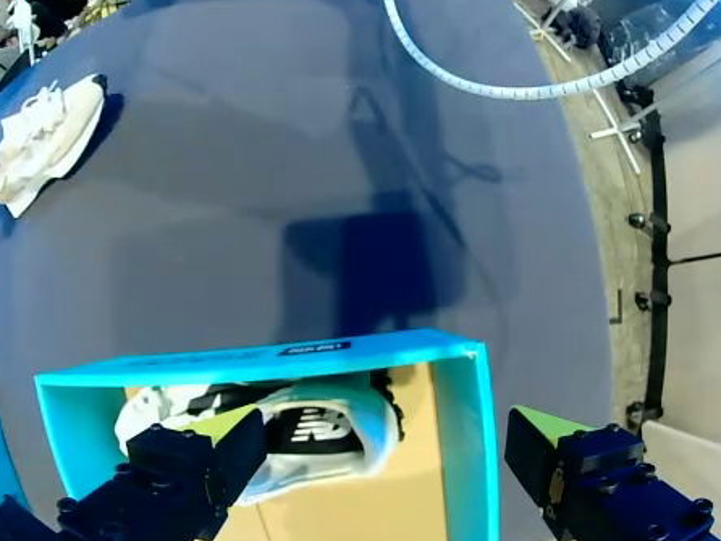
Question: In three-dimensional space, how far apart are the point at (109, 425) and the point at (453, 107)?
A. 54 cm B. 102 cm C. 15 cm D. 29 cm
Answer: A. 54 cm

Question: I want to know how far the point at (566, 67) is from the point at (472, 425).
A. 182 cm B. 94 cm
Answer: A. 182 cm

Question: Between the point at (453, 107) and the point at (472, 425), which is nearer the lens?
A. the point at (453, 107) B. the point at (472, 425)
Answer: B. the point at (472, 425)

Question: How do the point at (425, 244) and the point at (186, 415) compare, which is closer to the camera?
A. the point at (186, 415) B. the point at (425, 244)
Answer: A. the point at (186, 415)

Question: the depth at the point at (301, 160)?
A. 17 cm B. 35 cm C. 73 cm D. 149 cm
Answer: B. 35 cm

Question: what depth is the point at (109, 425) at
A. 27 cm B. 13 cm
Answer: A. 27 cm

